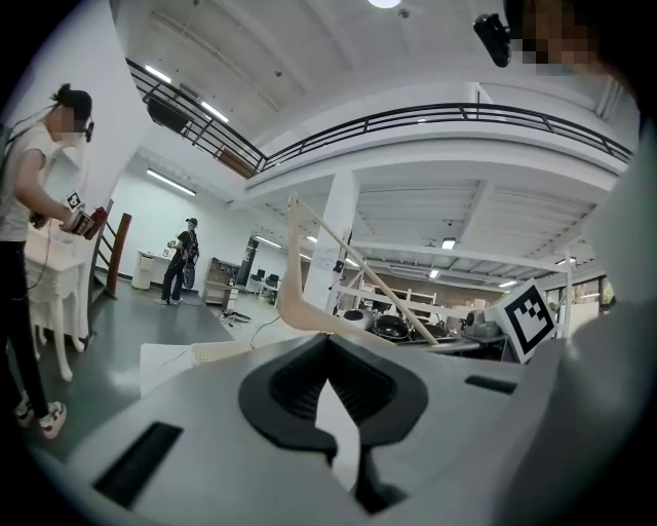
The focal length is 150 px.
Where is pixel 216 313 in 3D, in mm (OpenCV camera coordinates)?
(-2765, 1335, 3289)

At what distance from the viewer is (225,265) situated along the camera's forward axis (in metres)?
3.974

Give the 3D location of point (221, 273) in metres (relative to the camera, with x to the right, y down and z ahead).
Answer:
(-2.980, 0.372, 3.887)

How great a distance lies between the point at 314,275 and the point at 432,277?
204.77 inches

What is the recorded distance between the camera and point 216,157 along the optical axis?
8.242 ft

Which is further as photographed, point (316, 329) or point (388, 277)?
point (388, 277)

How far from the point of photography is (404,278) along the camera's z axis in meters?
5.560

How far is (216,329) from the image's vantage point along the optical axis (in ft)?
7.016

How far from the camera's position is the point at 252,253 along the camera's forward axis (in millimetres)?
5721

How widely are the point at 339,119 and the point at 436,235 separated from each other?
345.5 cm

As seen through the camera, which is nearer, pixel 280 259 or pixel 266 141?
pixel 266 141

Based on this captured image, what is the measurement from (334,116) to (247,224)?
12.566 feet

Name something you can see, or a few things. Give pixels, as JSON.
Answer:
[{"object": "hanger", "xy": [299, 297]}]

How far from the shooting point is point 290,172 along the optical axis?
7.124 feet

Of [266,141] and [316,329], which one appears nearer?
[316,329]

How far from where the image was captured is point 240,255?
4.430 metres

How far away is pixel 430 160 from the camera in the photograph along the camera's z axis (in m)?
1.104

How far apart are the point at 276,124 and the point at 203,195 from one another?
294.0cm
